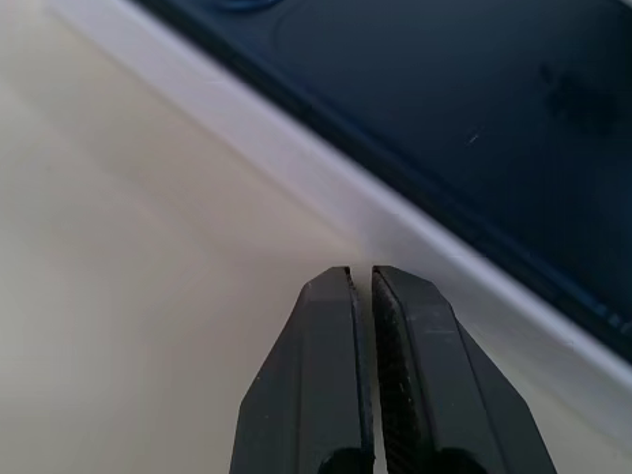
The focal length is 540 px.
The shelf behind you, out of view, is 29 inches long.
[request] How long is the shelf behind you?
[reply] 29 inches.
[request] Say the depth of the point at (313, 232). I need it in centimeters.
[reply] About 10.8 cm
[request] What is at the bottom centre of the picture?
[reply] My dark gripper's two fingers.
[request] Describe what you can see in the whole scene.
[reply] My two dark gripper fingers point up from the bottom of the view over a plain, pale surface. A blurry, dark blue object fills the upper right, with a whitish strip running diagonally along its edge.
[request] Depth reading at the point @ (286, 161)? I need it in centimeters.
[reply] About 9.9 cm
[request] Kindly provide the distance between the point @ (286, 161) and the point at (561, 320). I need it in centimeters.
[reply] About 5.4 cm
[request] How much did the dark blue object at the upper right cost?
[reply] I can't tell from the photo.
